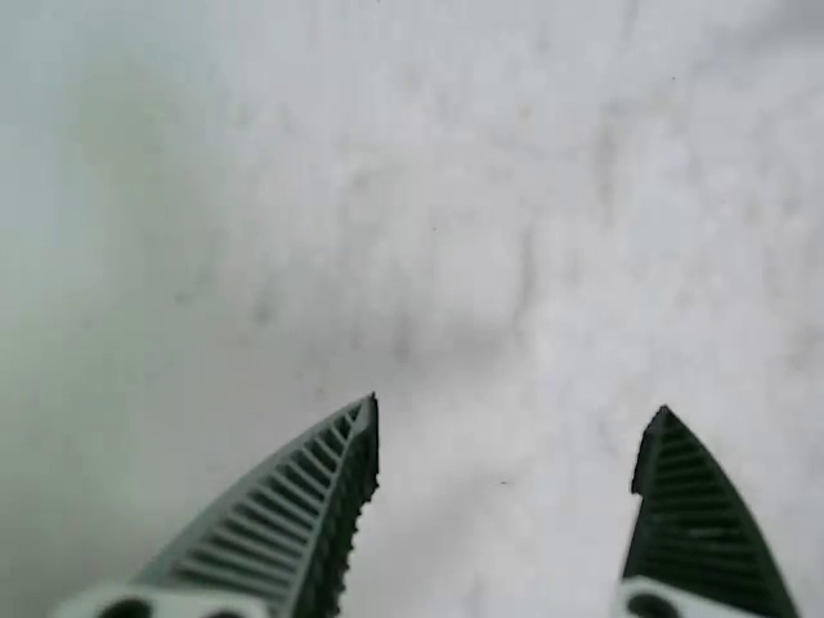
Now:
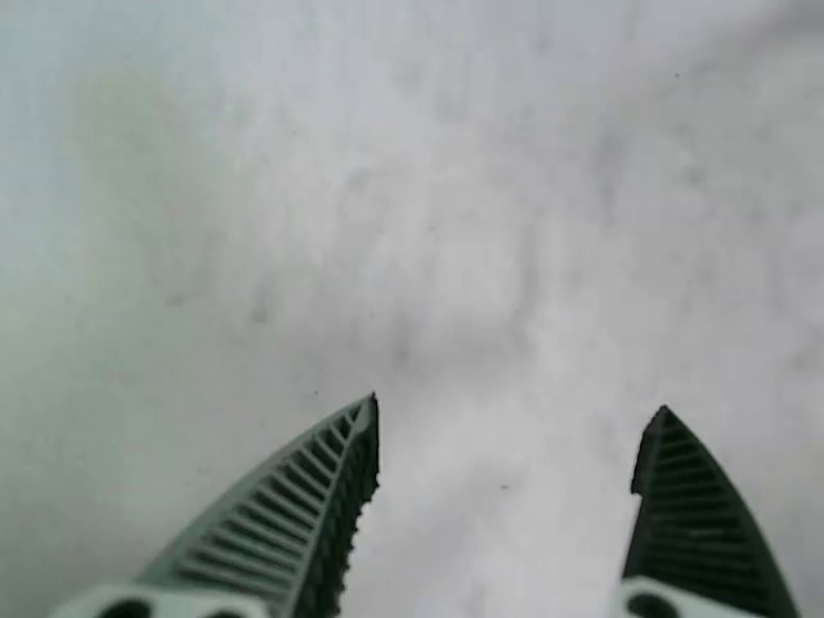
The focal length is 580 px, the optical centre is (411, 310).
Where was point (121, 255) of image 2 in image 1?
[125, 255]
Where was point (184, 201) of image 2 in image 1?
[187, 202]
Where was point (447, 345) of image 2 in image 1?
[447, 344]
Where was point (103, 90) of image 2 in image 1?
[107, 93]
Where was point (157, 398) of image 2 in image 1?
[160, 397]
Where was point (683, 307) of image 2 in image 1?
[681, 305]
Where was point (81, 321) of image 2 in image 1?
[85, 320]
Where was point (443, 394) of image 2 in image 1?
[443, 392]
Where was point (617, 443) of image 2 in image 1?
[616, 440]
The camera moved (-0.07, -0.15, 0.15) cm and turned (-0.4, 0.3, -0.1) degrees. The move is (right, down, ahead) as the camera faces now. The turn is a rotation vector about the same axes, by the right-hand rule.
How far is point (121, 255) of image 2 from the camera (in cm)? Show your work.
Same point in image 1: (125, 255)
Lens distortion: small
With the camera's turn undone = (125, 255) rotated by (0.4, -0.3, 0.1) degrees = (121, 250)
Parallax in y = 250 - 255 = -5 px, too small to triangulate
Depth by eye ~ 18.4 cm
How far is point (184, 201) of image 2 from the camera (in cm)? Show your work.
Same point in image 1: (187, 202)
Lens distortion: small
With the camera's turn undone = (187, 202) rotated by (0.4, -0.3, 0.1) degrees = (183, 197)
Parallax in y = 197 - 201 = -4 px, too small to triangulate
Depth by eye ~ 18.2 cm
